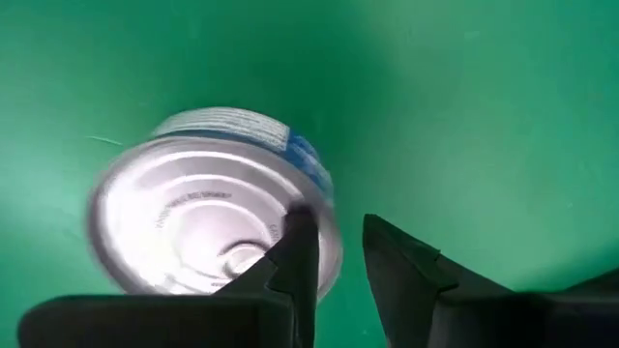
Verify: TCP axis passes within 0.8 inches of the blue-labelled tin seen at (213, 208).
no
